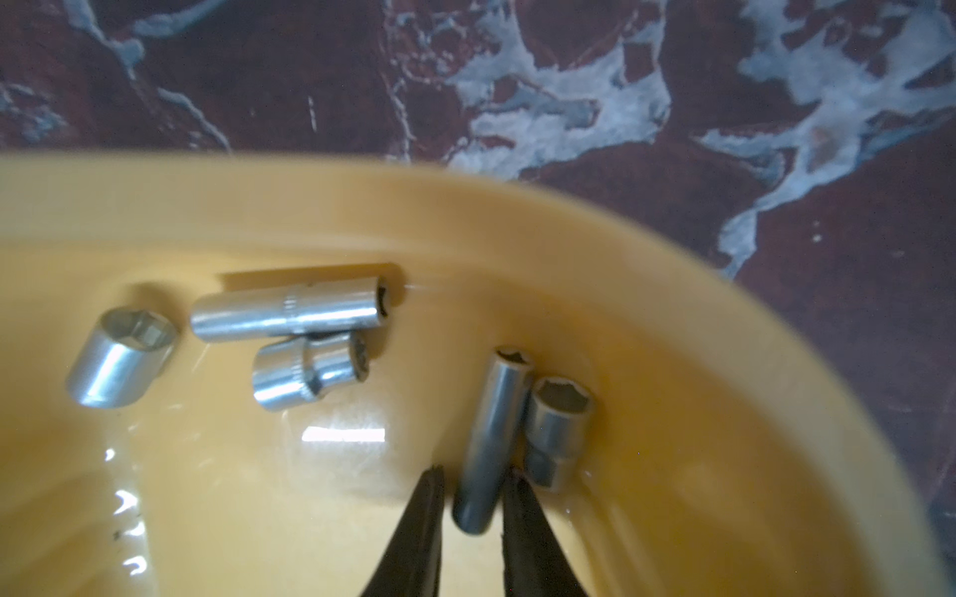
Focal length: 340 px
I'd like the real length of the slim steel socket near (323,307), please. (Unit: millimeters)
50 millimeters

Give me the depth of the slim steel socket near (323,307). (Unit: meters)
0.083 meters

